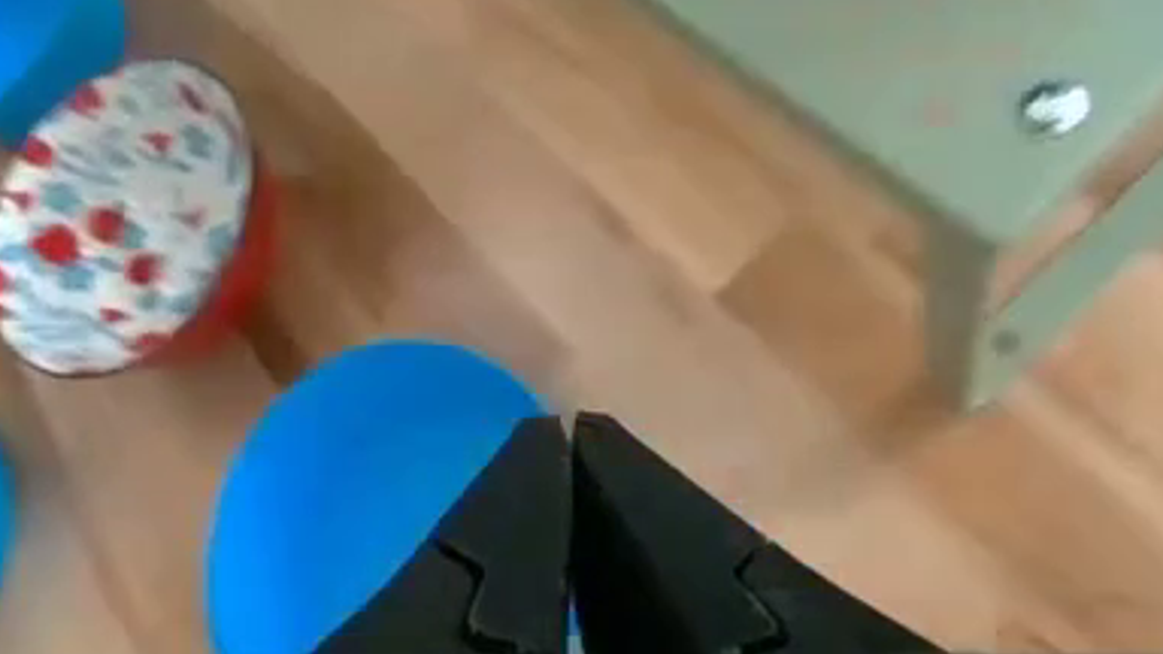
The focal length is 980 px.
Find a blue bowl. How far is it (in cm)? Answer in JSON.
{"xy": [374, 498], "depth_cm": 32.0}
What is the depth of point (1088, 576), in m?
0.248
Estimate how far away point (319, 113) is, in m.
0.398
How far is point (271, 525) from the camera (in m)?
0.309
